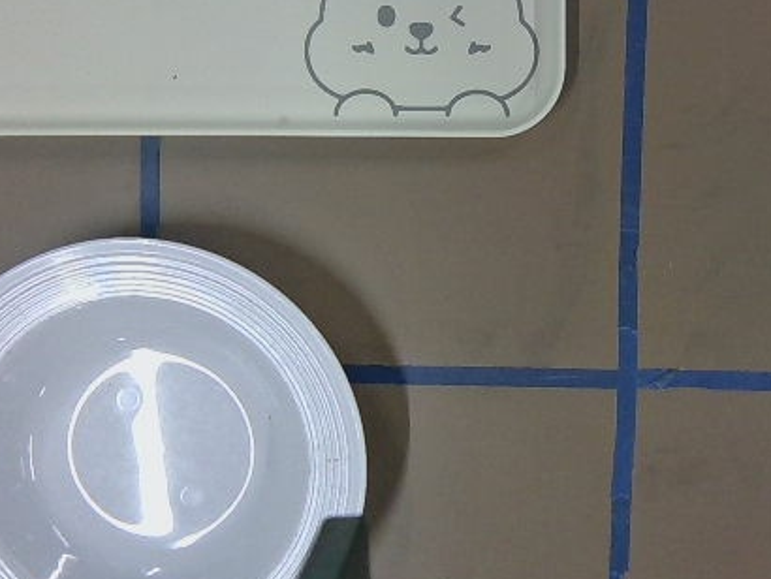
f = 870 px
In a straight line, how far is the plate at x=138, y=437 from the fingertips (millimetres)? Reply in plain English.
From the end effector fingertips to the plate at x=138, y=437 it is 355 mm.
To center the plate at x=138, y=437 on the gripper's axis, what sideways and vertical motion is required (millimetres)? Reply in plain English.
The alignment correction needed for the plate at x=138, y=437 in the end effector's frame is 205 mm left and 79 mm down.
